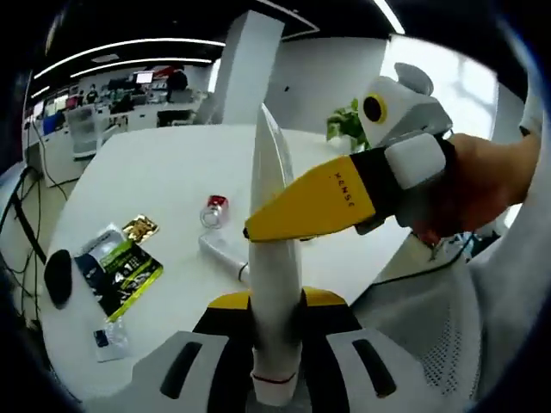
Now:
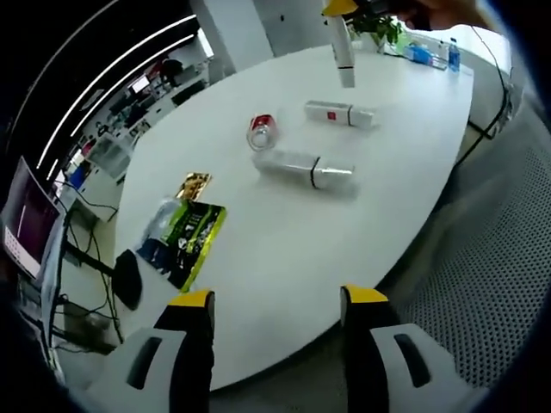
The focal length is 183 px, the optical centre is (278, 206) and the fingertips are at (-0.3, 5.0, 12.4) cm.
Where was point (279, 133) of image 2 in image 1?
[228, 218]
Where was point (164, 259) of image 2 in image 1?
[99, 282]
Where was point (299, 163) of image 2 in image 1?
[234, 258]
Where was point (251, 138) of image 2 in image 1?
[203, 214]
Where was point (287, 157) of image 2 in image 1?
[227, 246]
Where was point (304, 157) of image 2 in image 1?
[241, 252]
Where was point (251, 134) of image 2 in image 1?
[204, 211]
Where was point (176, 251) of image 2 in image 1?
[112, 281]
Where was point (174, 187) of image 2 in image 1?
[124, 218]
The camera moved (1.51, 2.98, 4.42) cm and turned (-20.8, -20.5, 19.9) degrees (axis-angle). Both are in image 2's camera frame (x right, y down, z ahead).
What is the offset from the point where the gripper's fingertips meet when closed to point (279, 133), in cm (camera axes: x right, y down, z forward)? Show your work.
In image 1: (228, 218)
Lens distortion: too large to triangulate
Depth by eye: about 28.8 cm
Right of the camera: about 0.1 cm
Down from the camera: about -12.2 cm
Offset = (right, down, depth) - fingertips = (0.1, -12.2, 28.8) - (-0.3, 5.0, 12.4) = (0.4, -17.2, 16.4) cm
Between the fingers? no
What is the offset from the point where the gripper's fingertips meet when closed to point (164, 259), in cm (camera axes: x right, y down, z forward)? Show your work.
In image 1: (99, 282)
Lens distortion: too large to triangulate
Depth by eye: about 20.2 cm
Right of the camera: about -15.2 cm
Down from the camera: about 7.0 cm
Offset = (right, down, depth) - fingertips = (-15.2, 7.0, 20.2) - (-0.3, 5.0, 12.4) = (-14.9, 2.0, 7.8) cm
Between the fingers? no
